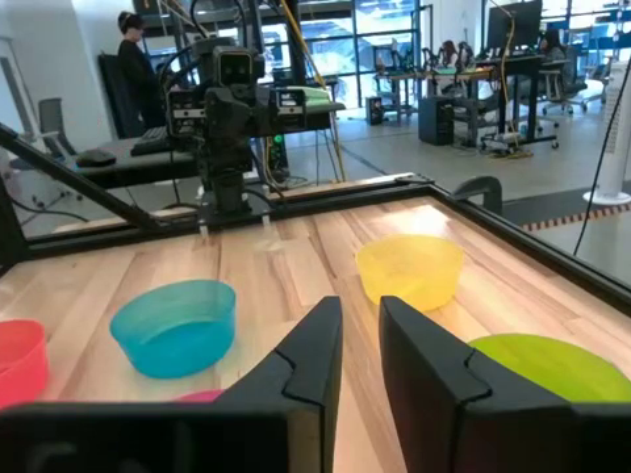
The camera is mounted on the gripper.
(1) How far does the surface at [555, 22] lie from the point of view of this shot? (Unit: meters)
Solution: 4.27
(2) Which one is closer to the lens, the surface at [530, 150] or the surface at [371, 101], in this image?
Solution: surface at [530, 150]
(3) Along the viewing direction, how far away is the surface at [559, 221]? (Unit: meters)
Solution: 2.50
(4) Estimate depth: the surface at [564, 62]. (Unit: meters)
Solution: 3.97
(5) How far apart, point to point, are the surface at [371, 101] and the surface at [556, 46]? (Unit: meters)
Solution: 1.91
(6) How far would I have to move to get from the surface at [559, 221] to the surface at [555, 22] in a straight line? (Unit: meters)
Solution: 2.93
